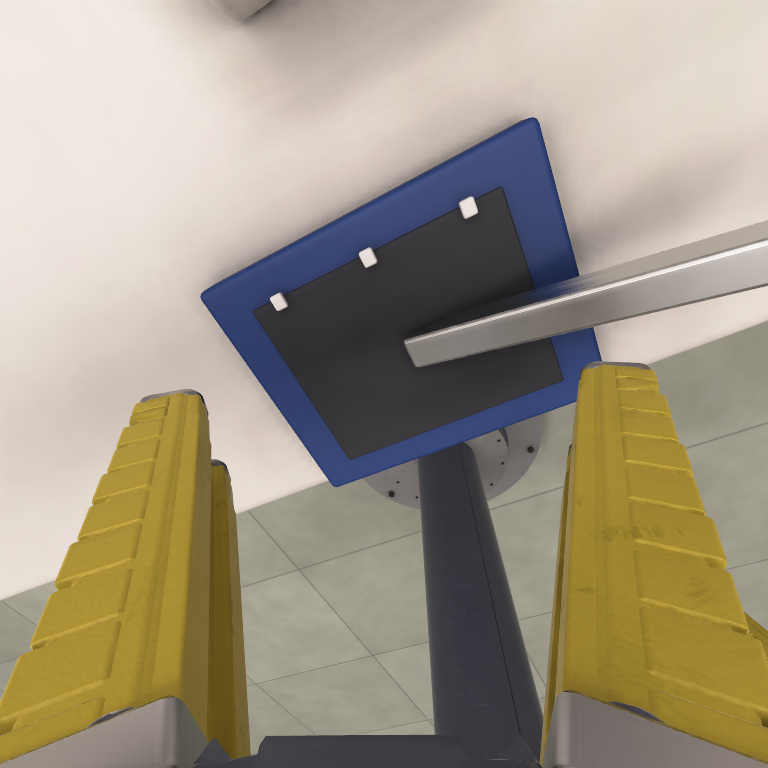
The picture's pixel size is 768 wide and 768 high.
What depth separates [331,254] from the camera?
0.178 m

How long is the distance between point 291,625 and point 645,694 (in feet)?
6.247

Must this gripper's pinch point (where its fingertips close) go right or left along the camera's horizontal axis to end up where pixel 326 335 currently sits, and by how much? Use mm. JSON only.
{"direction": "left", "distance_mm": 29}

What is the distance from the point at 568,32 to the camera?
0.154 metres

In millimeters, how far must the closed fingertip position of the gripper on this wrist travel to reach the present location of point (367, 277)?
72

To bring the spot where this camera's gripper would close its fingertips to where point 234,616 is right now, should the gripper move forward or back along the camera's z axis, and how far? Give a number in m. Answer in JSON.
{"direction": "back", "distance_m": 0.045}

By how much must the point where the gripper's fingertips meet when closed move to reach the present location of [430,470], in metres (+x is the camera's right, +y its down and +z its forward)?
(0.105, 0.184, 0.804)

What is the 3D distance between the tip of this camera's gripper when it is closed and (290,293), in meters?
0.082

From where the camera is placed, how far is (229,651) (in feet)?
0.297

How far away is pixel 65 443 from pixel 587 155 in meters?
0.324

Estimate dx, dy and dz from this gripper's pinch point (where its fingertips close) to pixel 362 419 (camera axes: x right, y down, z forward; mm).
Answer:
(-14, 3, 70)

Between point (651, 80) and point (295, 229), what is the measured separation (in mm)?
156

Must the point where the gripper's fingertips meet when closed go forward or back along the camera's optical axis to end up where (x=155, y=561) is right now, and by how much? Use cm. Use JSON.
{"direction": "back", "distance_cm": 7.1}

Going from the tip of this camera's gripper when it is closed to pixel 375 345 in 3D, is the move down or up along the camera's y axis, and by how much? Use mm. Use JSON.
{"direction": "up", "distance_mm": 34}

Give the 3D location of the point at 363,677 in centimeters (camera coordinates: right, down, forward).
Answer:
(-9.1, 130.5, 182.8)

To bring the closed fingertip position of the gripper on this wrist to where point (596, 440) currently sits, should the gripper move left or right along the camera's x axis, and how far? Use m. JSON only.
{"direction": "right", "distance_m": 0.047}

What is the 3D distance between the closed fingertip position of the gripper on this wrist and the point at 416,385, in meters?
0.063

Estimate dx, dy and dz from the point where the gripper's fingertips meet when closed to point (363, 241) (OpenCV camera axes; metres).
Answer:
(-0.011, -0.076, 0.029)

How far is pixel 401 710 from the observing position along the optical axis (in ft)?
6.420

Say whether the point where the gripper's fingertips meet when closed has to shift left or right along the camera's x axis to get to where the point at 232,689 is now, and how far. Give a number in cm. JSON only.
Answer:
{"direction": "left", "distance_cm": 3.3}
